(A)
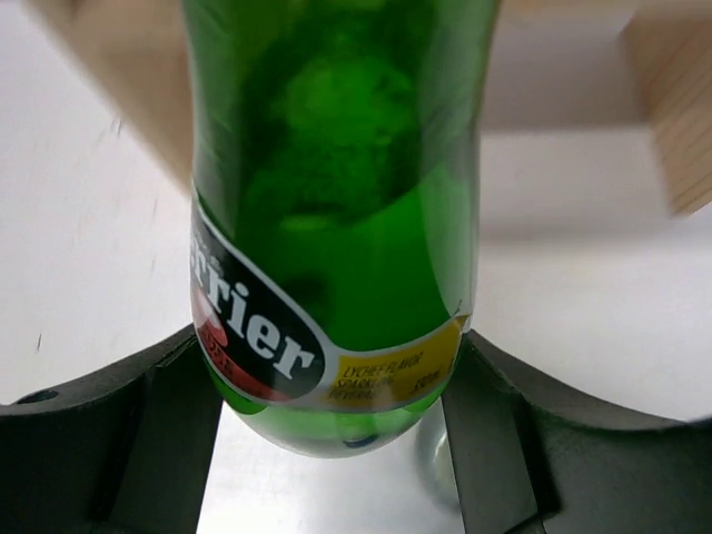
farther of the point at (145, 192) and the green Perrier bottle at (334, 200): The point at (145, 192).
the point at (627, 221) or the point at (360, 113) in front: The point at (360, 113).
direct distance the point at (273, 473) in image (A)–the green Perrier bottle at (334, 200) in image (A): 0.29 meters.
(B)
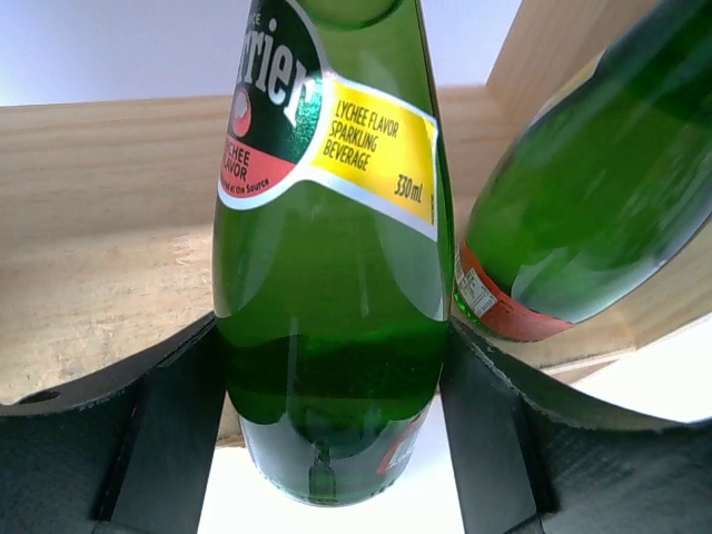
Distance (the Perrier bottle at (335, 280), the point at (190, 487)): 0.06 meters.
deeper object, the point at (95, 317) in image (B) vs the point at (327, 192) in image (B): The point at (95, 317) in image (B).
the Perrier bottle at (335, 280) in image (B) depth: 0.10 meters.
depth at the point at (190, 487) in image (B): 0.11 meters.
